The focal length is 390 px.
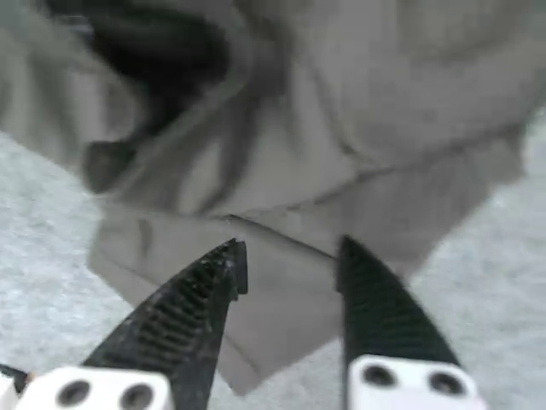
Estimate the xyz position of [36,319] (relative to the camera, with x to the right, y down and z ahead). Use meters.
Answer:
(-0.120, 0.062, 0.200)

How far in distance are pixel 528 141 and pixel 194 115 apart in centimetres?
12.6

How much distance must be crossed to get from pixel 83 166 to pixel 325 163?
9.7cm

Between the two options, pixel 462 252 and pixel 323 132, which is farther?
pixel 462 252

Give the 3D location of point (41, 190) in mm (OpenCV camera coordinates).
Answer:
(-97, -4, 166)

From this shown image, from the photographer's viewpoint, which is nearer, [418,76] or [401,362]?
[401,362]

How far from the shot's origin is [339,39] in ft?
0.436

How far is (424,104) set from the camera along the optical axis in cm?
14.2

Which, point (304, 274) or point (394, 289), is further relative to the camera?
point (304, 274)

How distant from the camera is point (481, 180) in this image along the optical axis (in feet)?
0.512

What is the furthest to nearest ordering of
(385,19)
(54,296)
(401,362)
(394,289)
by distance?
(54,296) > (385,19) > (394,289) > (401,362)

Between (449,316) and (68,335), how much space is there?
7.60 inches

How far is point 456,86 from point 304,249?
88 millimetres

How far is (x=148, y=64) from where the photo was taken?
0.129 m

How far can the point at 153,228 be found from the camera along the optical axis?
0.171 metres

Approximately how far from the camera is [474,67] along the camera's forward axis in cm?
13.7

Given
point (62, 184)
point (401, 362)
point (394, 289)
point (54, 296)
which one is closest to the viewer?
point (401, 362)

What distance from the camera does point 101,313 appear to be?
0.196 m

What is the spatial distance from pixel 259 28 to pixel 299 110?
0.031 m

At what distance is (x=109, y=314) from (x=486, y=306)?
0.184m

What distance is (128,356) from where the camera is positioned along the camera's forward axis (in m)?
0.082

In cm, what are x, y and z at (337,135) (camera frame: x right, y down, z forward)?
(2.6, -2.4, 14.4)

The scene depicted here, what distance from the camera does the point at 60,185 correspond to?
0.164 meters
